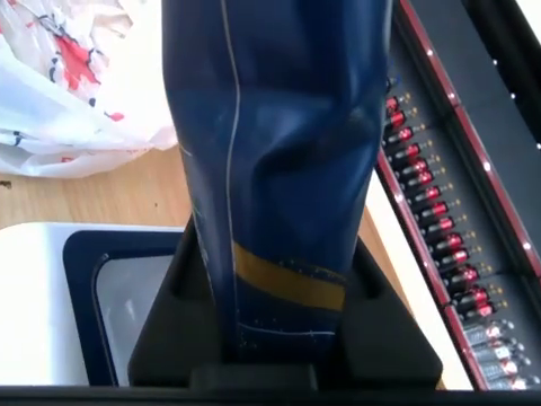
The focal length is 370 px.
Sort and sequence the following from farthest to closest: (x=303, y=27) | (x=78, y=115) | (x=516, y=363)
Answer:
(x=516, y=363) > (x=78, y=115) > (x=303, y=27)

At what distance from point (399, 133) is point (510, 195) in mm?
602

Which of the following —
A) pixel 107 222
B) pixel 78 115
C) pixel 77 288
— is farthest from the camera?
pixel 107 222

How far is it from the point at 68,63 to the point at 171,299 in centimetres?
26.4

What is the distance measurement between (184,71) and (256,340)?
0.05m

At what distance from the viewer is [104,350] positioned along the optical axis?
11.4 centimetres

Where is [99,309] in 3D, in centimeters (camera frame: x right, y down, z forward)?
(-5.8, 3.6, 12.0)

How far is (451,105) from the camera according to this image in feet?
6.36

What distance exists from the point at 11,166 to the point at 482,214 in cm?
213.5

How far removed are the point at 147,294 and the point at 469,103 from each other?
2.19 m

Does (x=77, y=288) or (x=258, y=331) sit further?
(x=77, y=288)

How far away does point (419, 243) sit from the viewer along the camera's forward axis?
6.310 ft

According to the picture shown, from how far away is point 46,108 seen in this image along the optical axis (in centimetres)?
17.0

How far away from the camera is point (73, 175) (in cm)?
20.3

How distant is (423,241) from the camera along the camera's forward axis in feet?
6.33

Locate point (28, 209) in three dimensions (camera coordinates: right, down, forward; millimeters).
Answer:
(-125, 3, 178)

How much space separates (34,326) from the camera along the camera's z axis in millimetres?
106

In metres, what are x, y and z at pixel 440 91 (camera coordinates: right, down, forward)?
(0.866, -0.572, 1.977)

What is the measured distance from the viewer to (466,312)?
6.153ft

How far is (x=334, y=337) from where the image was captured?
7.3cm

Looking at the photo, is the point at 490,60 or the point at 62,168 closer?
the point at 62,168

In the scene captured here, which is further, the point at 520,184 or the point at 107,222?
the point at 520,184

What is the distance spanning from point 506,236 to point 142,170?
2027 millimetres
